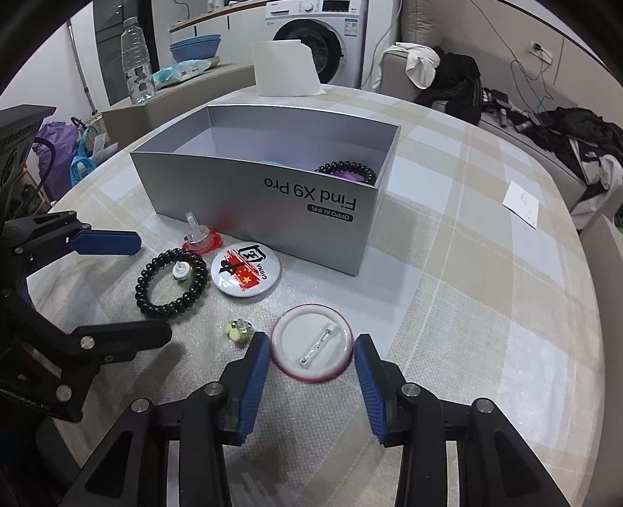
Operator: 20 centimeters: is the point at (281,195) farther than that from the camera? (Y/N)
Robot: N
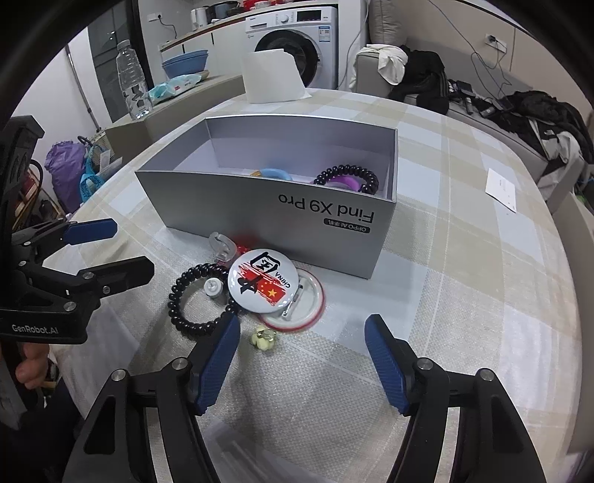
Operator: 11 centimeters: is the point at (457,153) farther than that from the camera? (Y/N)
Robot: Y
